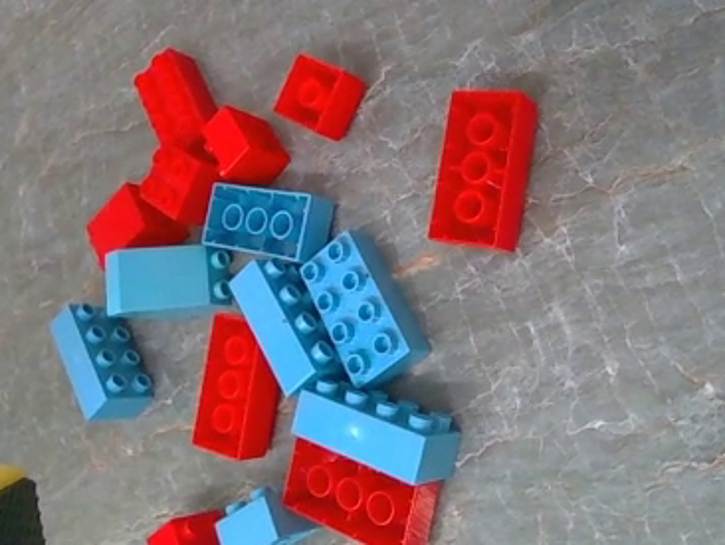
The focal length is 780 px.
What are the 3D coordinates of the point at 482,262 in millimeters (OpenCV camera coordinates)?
(51, -5, 329)

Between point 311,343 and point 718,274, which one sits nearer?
point 718,274

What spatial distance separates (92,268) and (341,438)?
228 mm

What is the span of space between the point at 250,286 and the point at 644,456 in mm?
181

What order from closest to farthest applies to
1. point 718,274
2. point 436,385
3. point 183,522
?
point 718,274 < point 436,385 < point 183,522

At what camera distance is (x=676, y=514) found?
27.6cm

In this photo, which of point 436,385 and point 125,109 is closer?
point 436,385

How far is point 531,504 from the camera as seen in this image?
306 mm

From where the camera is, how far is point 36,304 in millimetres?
502

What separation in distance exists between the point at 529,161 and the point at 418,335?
8.8cm

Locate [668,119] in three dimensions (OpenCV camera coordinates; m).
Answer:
(0.118, -0.059, 0.290)

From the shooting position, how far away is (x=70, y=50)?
20.39 inches

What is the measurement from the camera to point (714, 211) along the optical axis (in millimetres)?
278

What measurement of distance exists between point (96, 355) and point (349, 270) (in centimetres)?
16.4

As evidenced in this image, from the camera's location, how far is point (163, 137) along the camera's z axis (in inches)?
16.68

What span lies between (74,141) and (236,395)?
232 millimetres

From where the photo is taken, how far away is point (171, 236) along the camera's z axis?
41.9 centimetres

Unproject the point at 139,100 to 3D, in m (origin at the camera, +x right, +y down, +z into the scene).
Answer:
(-0.135, -0.105, 0.470)

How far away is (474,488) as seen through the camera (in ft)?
1.05

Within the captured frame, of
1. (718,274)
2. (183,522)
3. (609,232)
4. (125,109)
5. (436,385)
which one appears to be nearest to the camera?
(718,274)

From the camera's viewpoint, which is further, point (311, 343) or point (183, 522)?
point (183, 522)

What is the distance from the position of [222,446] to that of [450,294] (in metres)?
0.13

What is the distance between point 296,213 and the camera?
37.1 cm
